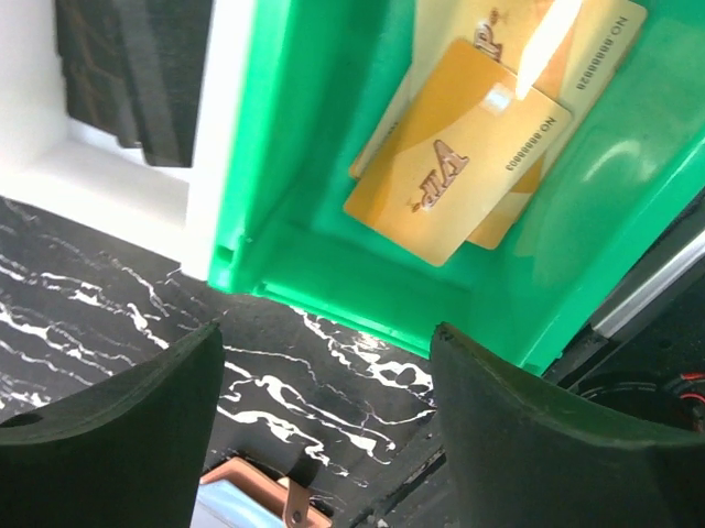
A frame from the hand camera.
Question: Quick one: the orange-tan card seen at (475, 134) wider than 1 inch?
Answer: Yes.

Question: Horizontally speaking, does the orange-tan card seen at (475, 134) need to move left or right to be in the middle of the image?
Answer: Left.

